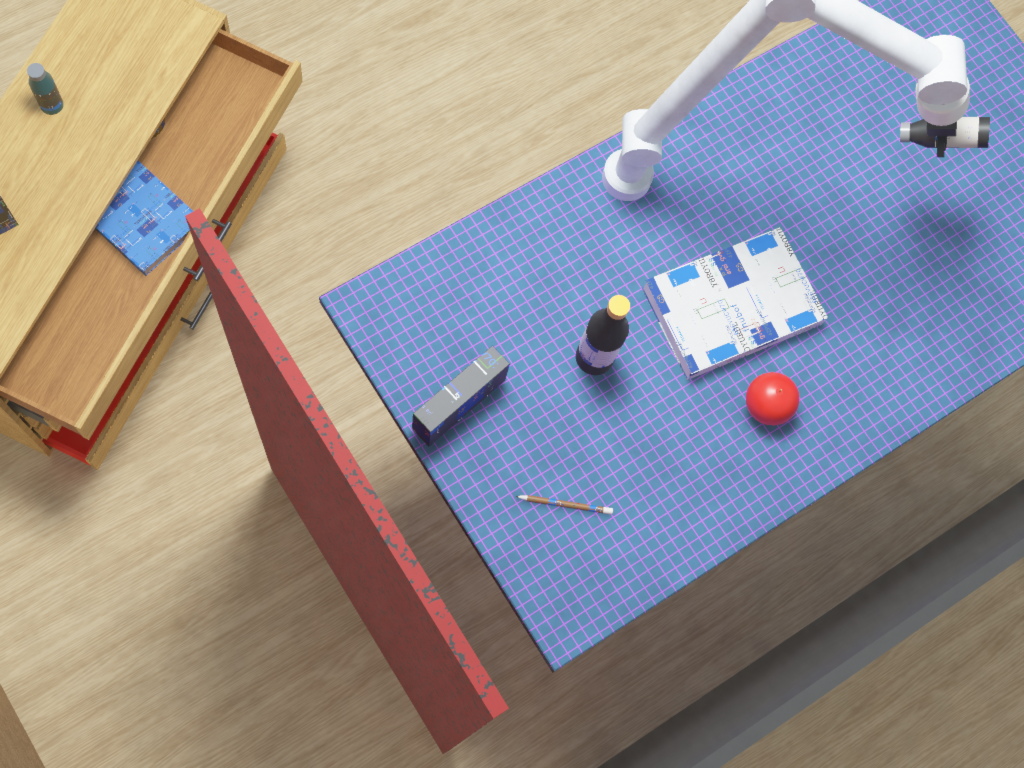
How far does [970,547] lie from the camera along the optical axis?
225.4cm

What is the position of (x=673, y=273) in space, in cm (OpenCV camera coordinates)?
(25.2, -17.2, 211.5)

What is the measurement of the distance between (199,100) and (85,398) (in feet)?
2.102

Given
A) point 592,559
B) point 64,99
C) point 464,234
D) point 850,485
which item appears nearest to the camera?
point 592,559

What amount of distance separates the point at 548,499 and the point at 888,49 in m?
0.791

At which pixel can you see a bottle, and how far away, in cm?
[964, 137], 197.3 cm

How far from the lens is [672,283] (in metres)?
2.110

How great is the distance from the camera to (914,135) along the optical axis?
6.566 feet

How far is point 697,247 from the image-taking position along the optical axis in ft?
7.117

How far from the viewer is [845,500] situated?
2956 mm

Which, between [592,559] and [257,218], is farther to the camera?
[257,218]

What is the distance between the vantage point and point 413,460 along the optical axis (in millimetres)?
2894

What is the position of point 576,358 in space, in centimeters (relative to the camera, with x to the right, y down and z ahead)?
(9.9, -3.9, 208.9)

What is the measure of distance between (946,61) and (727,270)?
514 mm

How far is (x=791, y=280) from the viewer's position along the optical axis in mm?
2130

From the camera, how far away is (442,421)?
195.7cm

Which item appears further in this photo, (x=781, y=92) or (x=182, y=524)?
(x=182, y=524)

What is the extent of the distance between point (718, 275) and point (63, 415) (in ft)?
3.993
